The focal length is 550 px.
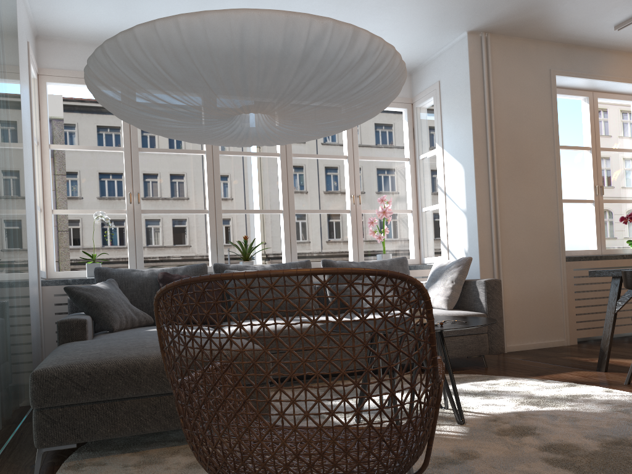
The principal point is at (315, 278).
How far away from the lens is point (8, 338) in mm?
2731

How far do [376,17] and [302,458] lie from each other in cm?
407

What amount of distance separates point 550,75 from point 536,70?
0.17 m

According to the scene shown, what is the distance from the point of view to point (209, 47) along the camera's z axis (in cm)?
194

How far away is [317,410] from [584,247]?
20.5 meters

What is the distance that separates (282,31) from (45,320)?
3119 mm

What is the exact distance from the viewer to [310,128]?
2.69 m

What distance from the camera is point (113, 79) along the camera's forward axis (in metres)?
2.18

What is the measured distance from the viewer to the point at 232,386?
1.23 m

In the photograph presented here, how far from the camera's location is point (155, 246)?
191 feet

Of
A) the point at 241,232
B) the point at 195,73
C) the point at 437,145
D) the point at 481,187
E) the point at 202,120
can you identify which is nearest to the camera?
the point at 195,73

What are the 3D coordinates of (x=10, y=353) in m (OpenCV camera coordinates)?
(-1.55, 0.39, 2.78)

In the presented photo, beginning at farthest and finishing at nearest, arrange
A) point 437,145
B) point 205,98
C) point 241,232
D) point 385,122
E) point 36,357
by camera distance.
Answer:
point 241,232, point 385,122, point 437,145, point 36,357, point 205,98

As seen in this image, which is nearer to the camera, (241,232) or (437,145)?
(437,145)

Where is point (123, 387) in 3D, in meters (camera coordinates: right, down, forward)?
(-0.78, 0.44, 2.20)

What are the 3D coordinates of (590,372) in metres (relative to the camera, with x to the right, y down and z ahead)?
(1.83, 0.63, 3.63)

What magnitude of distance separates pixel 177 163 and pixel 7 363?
58241 millimetres

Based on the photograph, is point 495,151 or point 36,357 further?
point 495,151

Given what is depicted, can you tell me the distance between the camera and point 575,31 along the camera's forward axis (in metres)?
4.81

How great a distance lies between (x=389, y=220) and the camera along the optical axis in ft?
17.1

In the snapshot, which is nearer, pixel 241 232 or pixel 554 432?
pixel 554 432

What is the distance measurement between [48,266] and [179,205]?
55671mm

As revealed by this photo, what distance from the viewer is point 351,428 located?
1.79 metres
